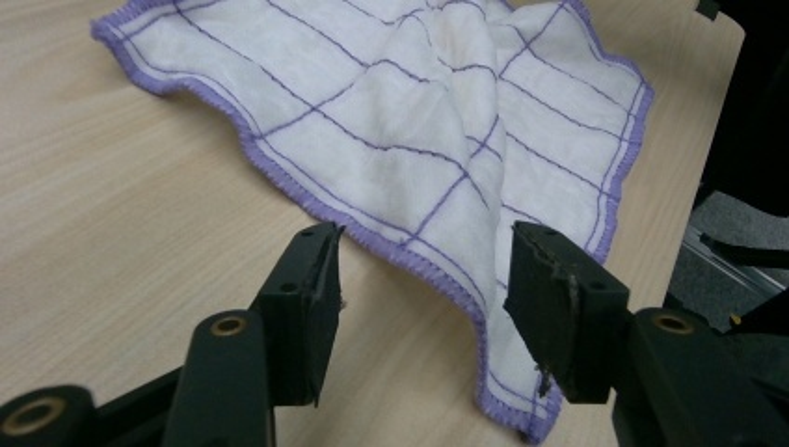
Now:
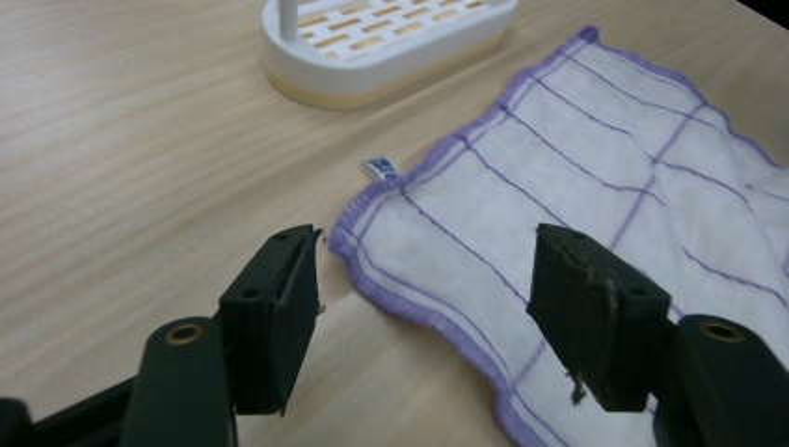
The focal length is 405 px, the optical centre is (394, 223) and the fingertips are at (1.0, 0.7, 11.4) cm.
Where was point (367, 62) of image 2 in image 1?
out of view
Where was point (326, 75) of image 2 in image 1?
out of view
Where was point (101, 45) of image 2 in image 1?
out of view
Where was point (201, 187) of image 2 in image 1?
out of view
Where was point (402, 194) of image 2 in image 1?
[180, 14]
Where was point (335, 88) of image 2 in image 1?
out of view
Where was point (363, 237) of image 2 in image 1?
[134, 37]
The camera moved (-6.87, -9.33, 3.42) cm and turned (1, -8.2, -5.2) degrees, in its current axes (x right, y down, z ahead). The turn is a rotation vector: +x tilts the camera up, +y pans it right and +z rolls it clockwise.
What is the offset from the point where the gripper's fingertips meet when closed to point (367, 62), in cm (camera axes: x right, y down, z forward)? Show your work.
Match in image 1: out of view, so can't triangulate
Depth: about 18.3 cm
Right of the camera = (x - centre x) * depth / focal length = (367 - 394) * 18.3 / 405 = -1.2 cm
Down from the camera = (y - centre y) * depth / focal length = (62 - 223) * 18.3 / 405 = -7.3 cm
Offset = (right, down, depth) - fingertips = (-1.2, -7.3, 18.3) - (1.0, 0.7, 11.4) = (-2.2, -8.0, 6.9) cm
Between the fingers? no
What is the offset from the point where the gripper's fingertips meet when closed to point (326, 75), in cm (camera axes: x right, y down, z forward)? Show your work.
Match in image 1: out of view, so can't triangulate
Depth: about 17.9 cm
Right of the camera = (x - centre x) * depth / focal length = (326 - 394) * 17.9 / 405 = -3.0 cm
Down from the camera = (y - centre y) * depth / focal length = (75 - 223) * 17.9 / 405 = -6.5 cm
Offset = (right, down, depth) - fingertips = (-3.0, -6.5, 17.9) - (1.0, 0.7, 11.4) = (-4.0, -7.2, 6.5) cm
Between the fingers? no
